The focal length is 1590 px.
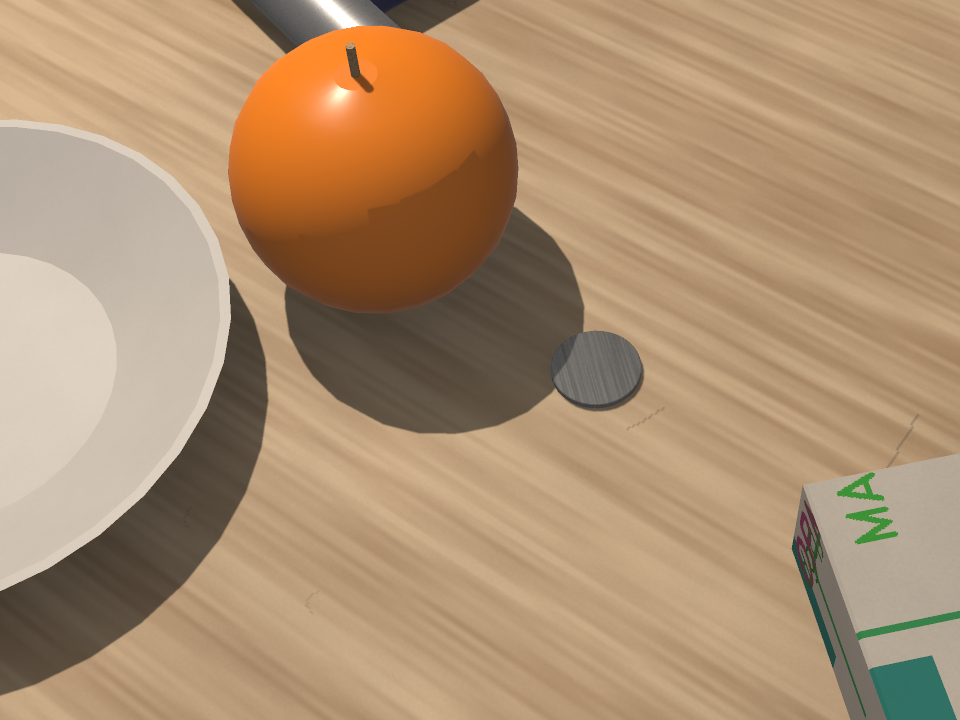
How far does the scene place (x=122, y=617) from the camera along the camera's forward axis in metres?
0.412

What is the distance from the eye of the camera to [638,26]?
1.716 feet

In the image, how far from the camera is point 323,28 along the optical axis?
1.640ft

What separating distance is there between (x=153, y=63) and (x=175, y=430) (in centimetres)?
16.5

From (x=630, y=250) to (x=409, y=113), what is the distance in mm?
92

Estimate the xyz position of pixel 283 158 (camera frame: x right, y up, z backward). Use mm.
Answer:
(-51, 52, -412)

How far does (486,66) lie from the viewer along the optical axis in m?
0.518

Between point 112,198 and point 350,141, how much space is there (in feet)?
0.336

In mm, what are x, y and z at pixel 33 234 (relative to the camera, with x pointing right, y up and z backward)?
(-135, 38, -481)

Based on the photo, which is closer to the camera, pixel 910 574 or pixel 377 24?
pixel 910 574

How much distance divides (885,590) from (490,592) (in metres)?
0.101

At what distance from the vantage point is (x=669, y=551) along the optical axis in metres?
0.411

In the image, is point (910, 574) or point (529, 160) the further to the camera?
point (529, 160)

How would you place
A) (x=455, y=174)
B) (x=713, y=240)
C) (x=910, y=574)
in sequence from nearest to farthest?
(x=910, y=574)
(x=455, y=174)
(x=713, y=240)

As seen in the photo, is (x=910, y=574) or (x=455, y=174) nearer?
(x=910, y=574)

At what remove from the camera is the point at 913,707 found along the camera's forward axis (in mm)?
347

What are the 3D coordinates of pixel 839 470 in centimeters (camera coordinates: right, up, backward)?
(9.5, -2.9, -42.1)

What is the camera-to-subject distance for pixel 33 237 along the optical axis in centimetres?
48.1

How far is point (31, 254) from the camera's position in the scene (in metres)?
0.480

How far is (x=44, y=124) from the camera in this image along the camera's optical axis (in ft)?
1.591

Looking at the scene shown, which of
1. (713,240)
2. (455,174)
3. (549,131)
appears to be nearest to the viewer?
(455,174)

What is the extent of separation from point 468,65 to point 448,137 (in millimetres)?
30

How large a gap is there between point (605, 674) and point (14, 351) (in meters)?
0.195
